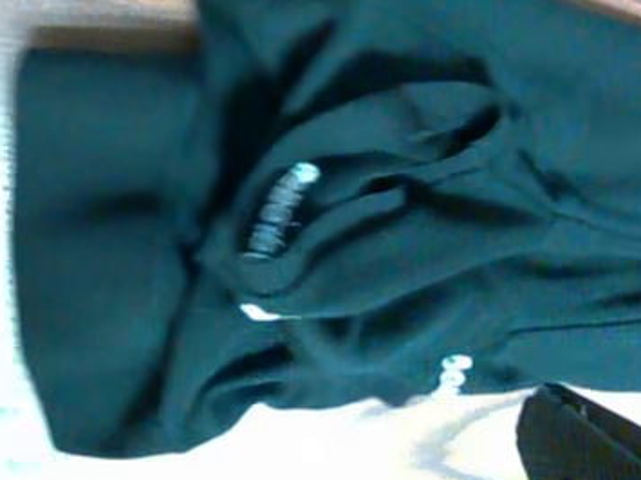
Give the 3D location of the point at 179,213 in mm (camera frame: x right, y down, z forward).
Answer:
(-60, -11, 246)

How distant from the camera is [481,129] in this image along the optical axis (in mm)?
269

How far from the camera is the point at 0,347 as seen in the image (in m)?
0.246

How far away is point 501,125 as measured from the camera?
26.6cm

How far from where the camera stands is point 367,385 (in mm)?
306

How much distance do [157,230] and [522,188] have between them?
0.169 metres

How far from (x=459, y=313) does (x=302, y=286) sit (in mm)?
84

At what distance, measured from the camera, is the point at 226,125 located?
0.774ft

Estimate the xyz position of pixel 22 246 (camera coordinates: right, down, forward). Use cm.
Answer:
(-12.2, 0.3, 22.7)

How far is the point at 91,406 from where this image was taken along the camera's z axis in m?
0.263

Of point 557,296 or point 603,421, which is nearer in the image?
point 603,421

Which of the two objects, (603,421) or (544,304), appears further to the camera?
(544,304)

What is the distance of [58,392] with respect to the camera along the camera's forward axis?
256 mm

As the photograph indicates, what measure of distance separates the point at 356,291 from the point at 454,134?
0.082 m

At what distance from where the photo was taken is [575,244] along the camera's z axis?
0.308 m

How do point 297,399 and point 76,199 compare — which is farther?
point 297,399

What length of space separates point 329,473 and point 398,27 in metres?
0.235

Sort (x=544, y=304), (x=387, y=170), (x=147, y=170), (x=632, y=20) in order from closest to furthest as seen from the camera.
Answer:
(x=147, y=170), (x=387, y=170), (x=632, y=20), (x=544, y=304)

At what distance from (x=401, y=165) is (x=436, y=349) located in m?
0.098

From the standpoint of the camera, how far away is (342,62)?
23.7 centimetres

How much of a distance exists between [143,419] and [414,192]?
0.163 metres

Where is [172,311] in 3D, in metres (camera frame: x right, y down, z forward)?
(-0.065, 0.031, 0.253)

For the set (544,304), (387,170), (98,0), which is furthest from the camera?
(544,304)
